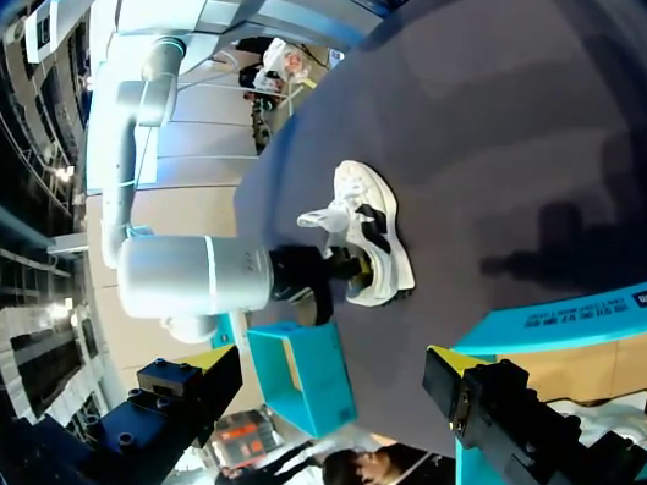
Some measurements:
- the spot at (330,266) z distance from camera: 37.1 centimeters.
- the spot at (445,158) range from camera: 37.7 centimeters.
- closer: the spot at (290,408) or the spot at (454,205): The spot at (454,205).
